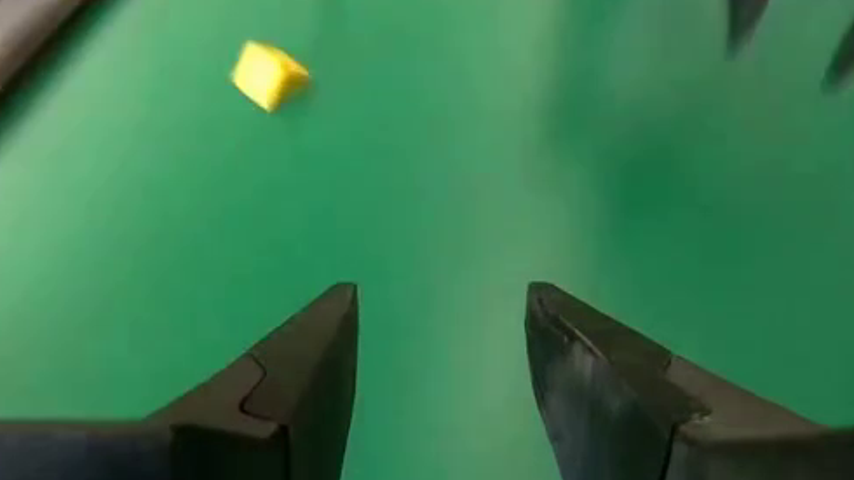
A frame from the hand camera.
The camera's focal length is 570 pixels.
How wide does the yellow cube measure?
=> It measures about 4.6cm.
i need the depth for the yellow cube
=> Approximately 35.9cm.
